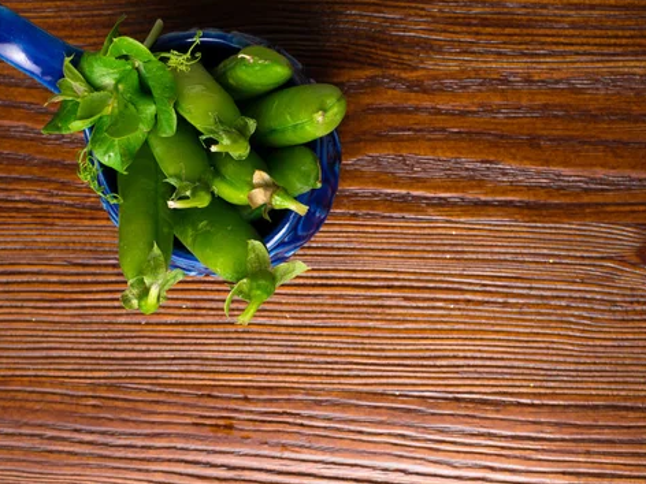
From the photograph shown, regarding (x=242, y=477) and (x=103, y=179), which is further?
(x=242, y=477)

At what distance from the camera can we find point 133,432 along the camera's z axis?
0.70 meters

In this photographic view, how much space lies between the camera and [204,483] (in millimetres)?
704

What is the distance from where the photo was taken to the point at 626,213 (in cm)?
66

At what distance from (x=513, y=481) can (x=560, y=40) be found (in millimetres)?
378

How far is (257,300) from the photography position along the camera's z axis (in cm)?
45

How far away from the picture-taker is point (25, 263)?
0.70 m

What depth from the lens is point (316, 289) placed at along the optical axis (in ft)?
2.23

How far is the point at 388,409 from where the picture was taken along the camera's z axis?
686 millimetres

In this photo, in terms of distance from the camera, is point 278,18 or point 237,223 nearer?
point 237,223

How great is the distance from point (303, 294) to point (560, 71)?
0.29 m

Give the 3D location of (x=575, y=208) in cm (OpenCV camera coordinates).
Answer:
(21, -3, 66)

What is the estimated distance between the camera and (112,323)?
0.70 metres

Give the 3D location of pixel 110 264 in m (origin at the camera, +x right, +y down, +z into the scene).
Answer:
(-0.19, 0.02, 0.69)

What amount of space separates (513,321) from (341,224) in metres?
0.17

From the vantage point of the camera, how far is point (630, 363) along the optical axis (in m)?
0.68

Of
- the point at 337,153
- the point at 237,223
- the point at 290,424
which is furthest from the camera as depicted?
the point at 290,424

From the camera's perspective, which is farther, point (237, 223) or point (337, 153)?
point (337, 153)

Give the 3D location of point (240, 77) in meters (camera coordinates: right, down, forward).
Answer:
(-0.05, -0.10, 0.50)

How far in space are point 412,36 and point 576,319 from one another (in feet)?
0.91

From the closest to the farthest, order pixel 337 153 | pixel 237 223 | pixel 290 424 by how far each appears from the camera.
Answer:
pixel 237 223
pixel 337 153
pixel 290 424

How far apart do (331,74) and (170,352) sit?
28 centimetres

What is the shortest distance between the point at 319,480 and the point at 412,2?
418mm
